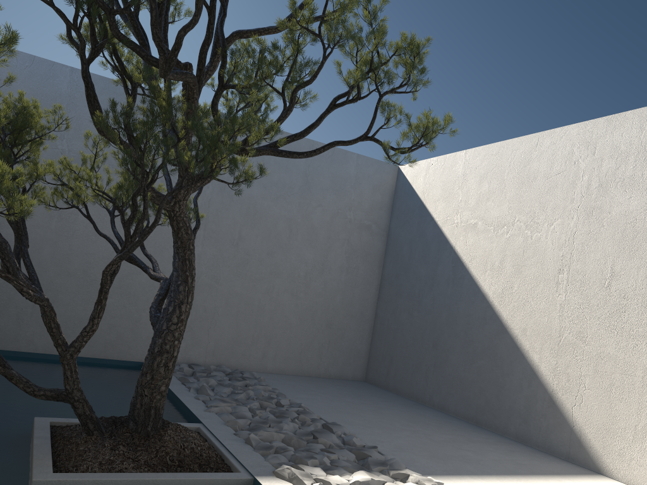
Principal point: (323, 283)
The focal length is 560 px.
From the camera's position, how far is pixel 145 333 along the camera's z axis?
5774 millimetres

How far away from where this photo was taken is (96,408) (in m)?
3.83

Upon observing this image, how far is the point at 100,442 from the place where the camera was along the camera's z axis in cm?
280

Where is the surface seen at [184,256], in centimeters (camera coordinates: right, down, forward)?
(-76, -15, 305)

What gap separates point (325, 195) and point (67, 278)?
2954mm

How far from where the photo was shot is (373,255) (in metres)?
6.98

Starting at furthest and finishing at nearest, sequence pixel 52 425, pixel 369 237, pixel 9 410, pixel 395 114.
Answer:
pixel 369 237
pixel 9 410
pixel 52 425
pixel 395 114

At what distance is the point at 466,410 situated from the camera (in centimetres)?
537

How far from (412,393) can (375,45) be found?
437 centimetres

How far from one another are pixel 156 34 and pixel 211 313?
167 inches

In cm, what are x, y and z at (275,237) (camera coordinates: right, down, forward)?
(-55, -52, 637)

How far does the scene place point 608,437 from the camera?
4.07 metres

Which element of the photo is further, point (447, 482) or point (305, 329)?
point (305, 329)

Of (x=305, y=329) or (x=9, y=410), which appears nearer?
(x=9, y=410)

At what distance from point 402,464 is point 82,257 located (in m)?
3.76

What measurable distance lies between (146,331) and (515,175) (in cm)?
398

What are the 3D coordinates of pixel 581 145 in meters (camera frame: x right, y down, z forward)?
(2.15, -1.15, 4.67)

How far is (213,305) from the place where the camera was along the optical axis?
6086mm

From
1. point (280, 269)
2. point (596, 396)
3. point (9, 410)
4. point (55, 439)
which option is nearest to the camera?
point (55, 439)

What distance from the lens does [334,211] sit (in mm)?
6702

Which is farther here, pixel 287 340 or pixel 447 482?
pixel 287 340

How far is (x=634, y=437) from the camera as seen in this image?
3.90m

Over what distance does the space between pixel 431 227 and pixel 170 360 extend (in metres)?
4.08
